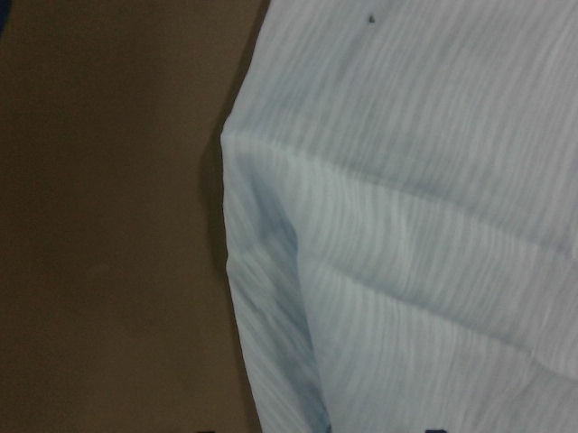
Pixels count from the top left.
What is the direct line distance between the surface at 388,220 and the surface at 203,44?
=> 3.9 inches
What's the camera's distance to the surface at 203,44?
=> 6.3 inches
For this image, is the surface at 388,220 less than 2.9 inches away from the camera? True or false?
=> false
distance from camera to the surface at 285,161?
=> 6.3 inches
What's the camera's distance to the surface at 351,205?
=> 6.4 inches
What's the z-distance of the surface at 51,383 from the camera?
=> 6.3 inches
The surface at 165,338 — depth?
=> 6.4 inches
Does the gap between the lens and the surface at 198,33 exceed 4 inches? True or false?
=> true
